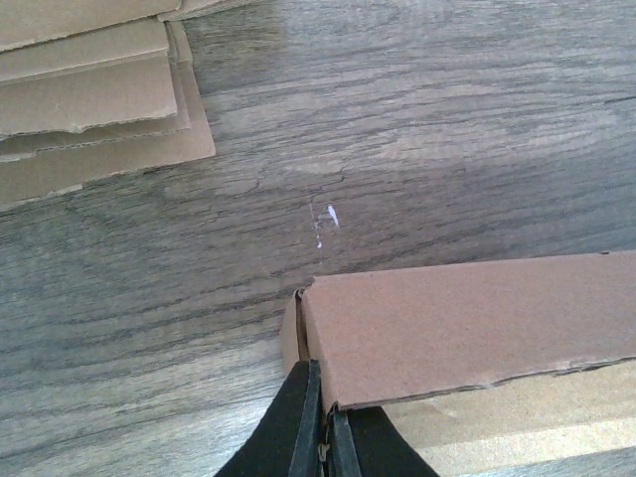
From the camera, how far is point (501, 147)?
It's about 226 millimeters away.
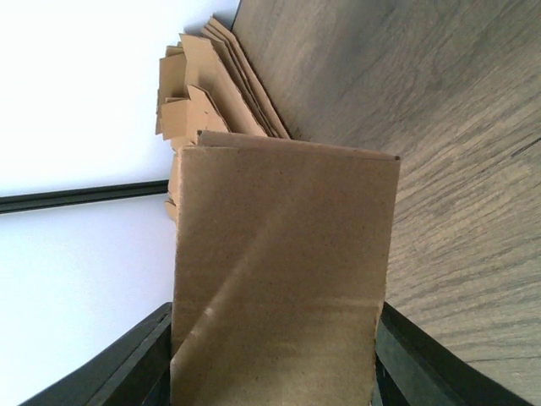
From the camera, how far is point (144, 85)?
It's about 605 millimeters away.
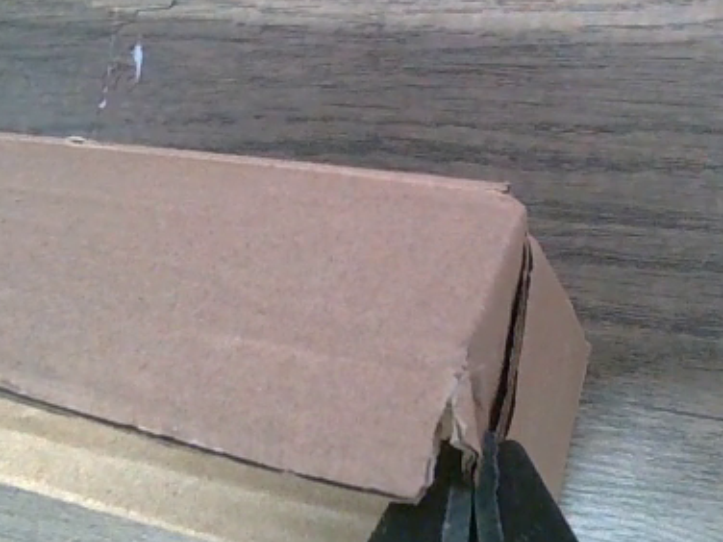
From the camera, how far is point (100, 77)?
It's about 245 millimeters away.
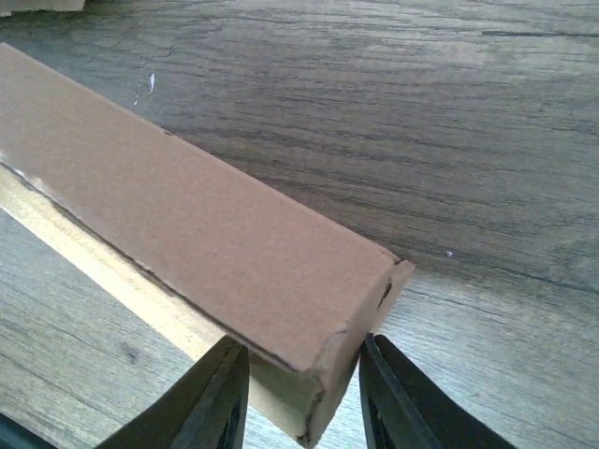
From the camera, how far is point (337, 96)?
It's about 189 millimeters away.
